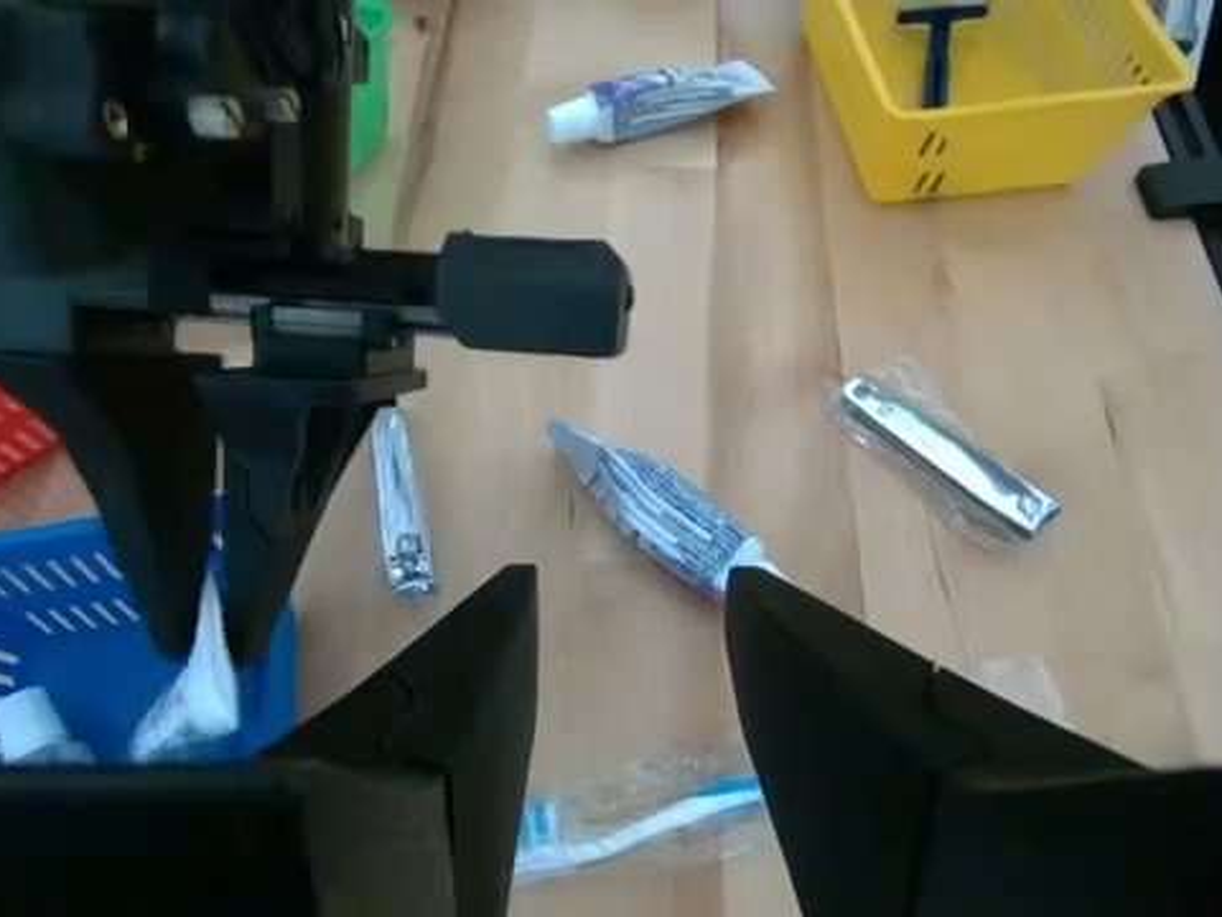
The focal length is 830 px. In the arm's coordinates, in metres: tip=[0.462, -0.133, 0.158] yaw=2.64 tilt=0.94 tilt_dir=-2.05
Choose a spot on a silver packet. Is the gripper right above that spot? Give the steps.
Silver packet: at (1004, 508)
Where the gripper would land: (615, 824)
Offset right in the image ≈ 0.129 m
Offset up in the image ≈ 0.093 m
Image right, in the arm's axes = (cos(yaw), sin(yaw)) = (cos(2.64), sin(2.64)) = (-0.877, 0.481)
Image up, in the arm's axes = (-sin(yaw), cos(yaw)) = (-0.481, -0.877)
Move = offset right · image right + offset up · image up = 0.129 · (-0.877, 0.481) + 0.093 · (-0.481, -0.877) = (-0.158, -0.020) m
New position = tip + move = (0.462, -0.133) + (-0.158, -0.020) = (0.304, -0.153) m
Length of the move = √((-0.158)² + (-0.020)²) = 0.159 m
Lined up (within 0.02 m)? 0.159 ≥ 0.02, so no
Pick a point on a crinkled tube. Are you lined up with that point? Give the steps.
Crinkled tube: at (660, 508)
Where the gripper would land: (615, 824)
Offset right in the image ≈ 0.017 m
Offset up in the image ≈ 0.091 m
Image right, in the arm's axes = (cos(yaw), sin(yaw)) = (cos(2.64), sin(2.64)) = (-0.877, 0.481)
Image up, in the arm's axes = (-sin(yaw), cos(yaw)) = (-0.481, -0.877)
Move = offset right · image right + offset up · image up = 0.017 · (-0.877, 0.481) + 0.091 · (-0.481, -0.877) = (-0.059, -0.072) m
New position = tip + move = (0.462, -0.133) + (-0.059, -0.072) = (0.403, -0.205) m
Length of the move = √((-0.059)² + (-0.072)²) = 0.093 m
Lined up (within 0.02 m)? 0.093 ≥ 0.02, so no
